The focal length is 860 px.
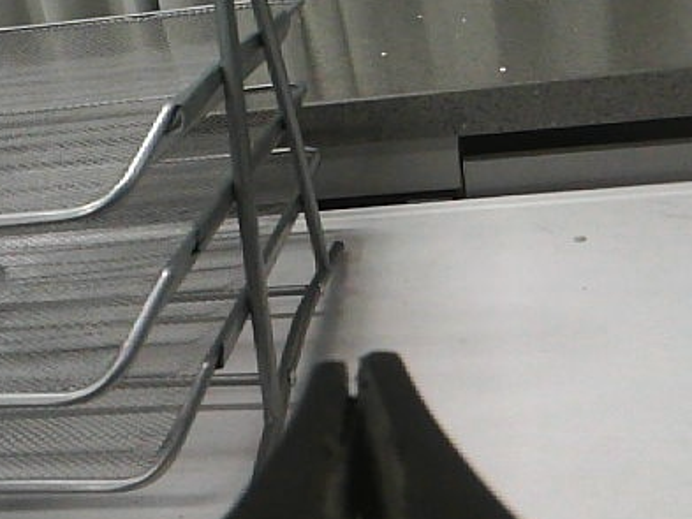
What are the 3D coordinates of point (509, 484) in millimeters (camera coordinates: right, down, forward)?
(75, 102, 407)

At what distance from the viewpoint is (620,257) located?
586mm

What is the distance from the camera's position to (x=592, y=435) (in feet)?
1.41

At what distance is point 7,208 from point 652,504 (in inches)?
11.76

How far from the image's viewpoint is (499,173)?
0.70 meters

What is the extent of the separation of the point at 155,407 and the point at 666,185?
430 mm

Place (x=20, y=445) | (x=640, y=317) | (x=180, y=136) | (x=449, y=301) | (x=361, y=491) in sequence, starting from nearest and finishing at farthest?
(x=361, y=491), (x=180, y=136), (x=20, y=445), (x=640, y=317), (x=449, y=301)

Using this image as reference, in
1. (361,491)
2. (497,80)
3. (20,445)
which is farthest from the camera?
(497,80)

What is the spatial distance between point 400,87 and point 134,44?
0.692 feet

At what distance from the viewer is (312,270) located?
0.61m

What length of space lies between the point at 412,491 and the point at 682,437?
1.236 ft

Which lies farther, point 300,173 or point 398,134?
point 398,134

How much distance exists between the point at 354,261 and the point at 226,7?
0.26 meters

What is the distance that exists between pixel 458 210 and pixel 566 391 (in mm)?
252

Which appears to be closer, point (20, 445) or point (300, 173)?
point (20, 445)

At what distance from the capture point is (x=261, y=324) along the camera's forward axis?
0.44 meters

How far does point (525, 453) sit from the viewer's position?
425 millimetres

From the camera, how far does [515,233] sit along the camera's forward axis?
2.100 feet

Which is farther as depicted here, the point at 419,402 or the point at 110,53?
the point at 110,53

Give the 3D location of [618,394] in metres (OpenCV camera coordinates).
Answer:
(0.140, 0.069, 0.455)

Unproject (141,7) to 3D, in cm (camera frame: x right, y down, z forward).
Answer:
(-32.0, -39.4, 133.3)

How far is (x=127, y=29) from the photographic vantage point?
65.1 cm

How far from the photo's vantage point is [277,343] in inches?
21.02
